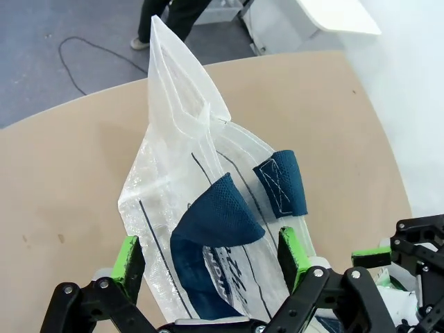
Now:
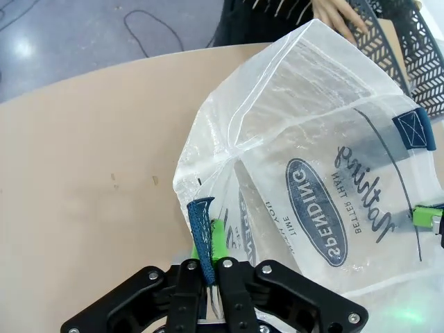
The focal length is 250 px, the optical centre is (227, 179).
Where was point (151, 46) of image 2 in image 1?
[81, 74]
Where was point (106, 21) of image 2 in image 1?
[37, 52]
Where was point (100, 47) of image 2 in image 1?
[32, 80]
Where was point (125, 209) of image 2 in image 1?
[40, 272]
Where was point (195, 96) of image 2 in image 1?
[90, 148]
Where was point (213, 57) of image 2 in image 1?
[107, 101]
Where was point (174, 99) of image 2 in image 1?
[70, 154]
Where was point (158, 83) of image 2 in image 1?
[54, 139]
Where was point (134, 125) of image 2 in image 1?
[35, 187]
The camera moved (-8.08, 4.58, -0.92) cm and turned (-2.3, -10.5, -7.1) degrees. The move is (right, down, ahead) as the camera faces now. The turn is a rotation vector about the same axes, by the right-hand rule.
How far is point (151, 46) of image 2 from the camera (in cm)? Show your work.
In image 1: (81, 74)
Lens distortion: too large to triangulate
Depth by eye ≈ 127.6 cm
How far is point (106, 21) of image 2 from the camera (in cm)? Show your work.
In image 1: (37, 52)
Lens distortion: too large to triangulate
Depth by eye ≈ 122.9 cm
